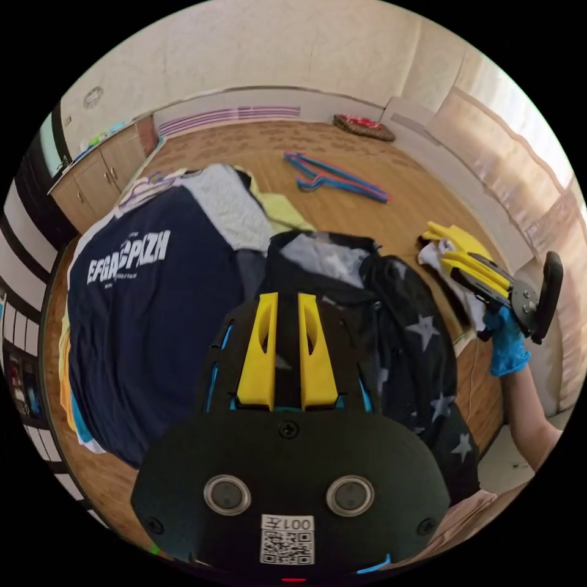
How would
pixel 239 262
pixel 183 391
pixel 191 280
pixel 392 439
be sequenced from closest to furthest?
pixel 392 439
pixel 183 391
pixel 191 280
pixel 239 262

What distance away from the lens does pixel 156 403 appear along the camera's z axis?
18.1cm

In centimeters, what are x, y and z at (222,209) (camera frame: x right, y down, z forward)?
(-15.4, -18.3, 30.9)

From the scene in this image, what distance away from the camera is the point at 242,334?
0.086 meters

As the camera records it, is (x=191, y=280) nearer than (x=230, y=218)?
Yes

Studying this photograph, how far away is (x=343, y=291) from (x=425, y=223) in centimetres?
57.6

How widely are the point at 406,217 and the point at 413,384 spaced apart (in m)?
0.581

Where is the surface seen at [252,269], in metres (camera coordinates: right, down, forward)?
(-0.083, -0.053, 0.313)

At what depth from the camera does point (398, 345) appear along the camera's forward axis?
0.275 meters

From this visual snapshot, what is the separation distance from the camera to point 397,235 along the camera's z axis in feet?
1.544

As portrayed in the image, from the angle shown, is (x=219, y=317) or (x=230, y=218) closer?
(x=219, y=317)

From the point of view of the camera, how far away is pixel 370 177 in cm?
64.4

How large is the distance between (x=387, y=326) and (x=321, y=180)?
512 mm

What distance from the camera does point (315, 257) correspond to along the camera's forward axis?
0.341m

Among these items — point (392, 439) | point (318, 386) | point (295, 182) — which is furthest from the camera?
point (295, 182)

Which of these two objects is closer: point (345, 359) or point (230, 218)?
point (345, 359)

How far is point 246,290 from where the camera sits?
0.290m

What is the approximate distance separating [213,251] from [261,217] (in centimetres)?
12.5

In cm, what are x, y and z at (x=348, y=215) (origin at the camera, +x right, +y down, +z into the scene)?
(15.5, -24.9, 47.2)

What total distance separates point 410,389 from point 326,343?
29.0 centimetres

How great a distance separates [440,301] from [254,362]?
52.0 centimetres

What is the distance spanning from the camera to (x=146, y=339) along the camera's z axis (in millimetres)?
211

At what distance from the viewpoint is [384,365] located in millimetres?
252
